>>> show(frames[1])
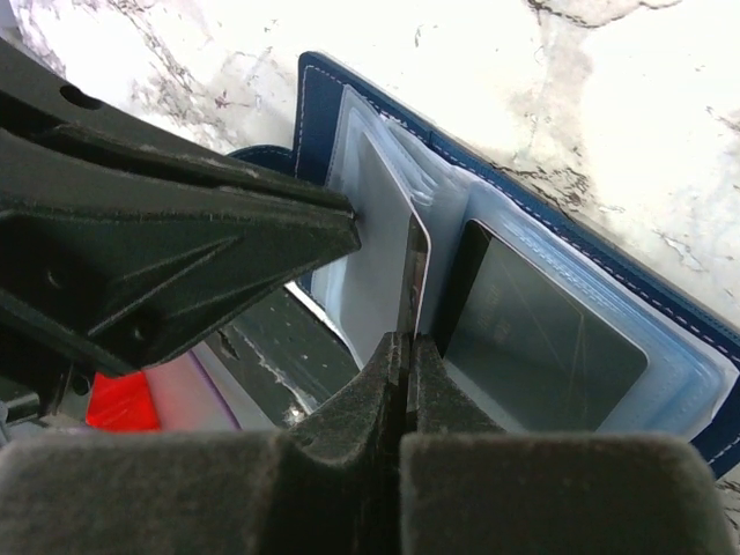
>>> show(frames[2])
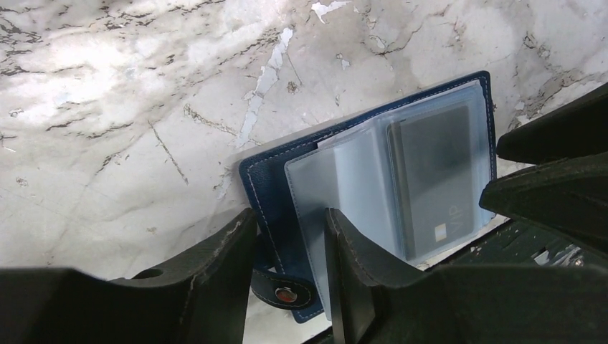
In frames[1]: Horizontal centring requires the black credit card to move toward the left.
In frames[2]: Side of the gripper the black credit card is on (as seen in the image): right
